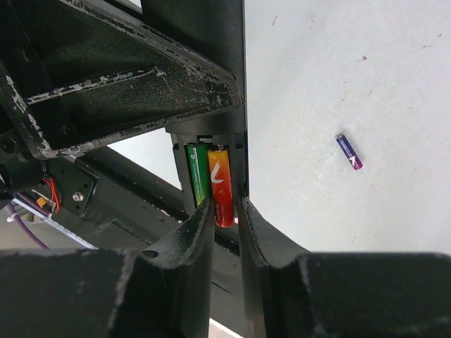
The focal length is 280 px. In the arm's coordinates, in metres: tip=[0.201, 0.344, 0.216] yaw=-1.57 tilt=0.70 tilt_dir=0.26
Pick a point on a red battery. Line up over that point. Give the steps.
Red battery: pixel (218, 155)
Going straight down, the gripper lands at: (226, 201)
Gap right in the picture ~ -0.001 m
Gap up in the picture ~ 0.027 m
Picture right, in the arm's axes = (cos(yaw), sin(yaw)) = (cos(-1.57), sin(-1.57)) = (0.001, -1.000)
Picture up, in the arm's axes = (-sin(yaw), cos(yaw)) = (1.000, 0.001)
Move = gap right * picture right + gap up * picture up = -0.001 * (0.001, -1.000) + 0.027 * (1.000, 0.001) = (0.027, 0.001) m
Target = tip + move = (0.201, 0.344) + (0.027, 0.001) = (0.228, 0.345) m
Distance to move = sqrt(0.027**2 + 0.001**2) = 0.027 m
Lined up already (within 0.02 m)? 0.027 >= 0.02, so no
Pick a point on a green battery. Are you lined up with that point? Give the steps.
Green battery: pixel (198, 151)
Going straight down, the gripper lands at: (226, 201)
Gap right in the picture ~ -0.010 m
Gap up in the picture ~ 0.029 m
Picture right, in the arm's axes = (cos(yaw), sin(yaw)) = (cos(-1.57), sin(-1.57)) = (0.001, -1.000)
Picture up, in the arm's axes = (-sin(yaw), cos(yaw)) = (1.000, 0.001)
Move = gap right * picture right + gap up * picture up = -0.010 * (0.001, -1.000) + 0.029 * (1.000, 0.001) = (0.029, 0.010) m
Target = tip + move = (0.201, 0.344) + (0.029, 0.010) = (0.230, 0.354) m
Distance to move = sqrt(0.029**2 + 0.010**2) = 0.031 m
Lined up (within 0.02 m)? 0.031 >= 0.02, so no
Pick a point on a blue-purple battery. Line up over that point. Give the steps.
Blue-purple battery: pixel (343, 144)
Going straight down, the gripper lands at: (226, 201)
Gap right in the picture ~ 0.093 m
Gap up in the picture ~ 0.009 m
Picture right, in the arm's axes = (cos(yaw), sin(yaw)) = (cos(-1.57), sin(-1.57)) = (0.001, -1.000)
Picture up, in the arm's axes = (-sin(yaw), cos(yaw)) = (1.000, 0.001)
Move = gap right * picture right + gap up * picture up = 0.093 * (0.001, -1.000) + 0.009 * (1.000, 0.001) = (0.009, -0.093) m
Target = tip + move = (0.201, 0.344) + (0.009, -0.093) = (0.210, 0.251) m
Distance to move = sqrt(0.009**2 + (-0.093)**2) = 0.093 m
Lined up already (within 0.02 m)? 0.093 >= 0.02, so no
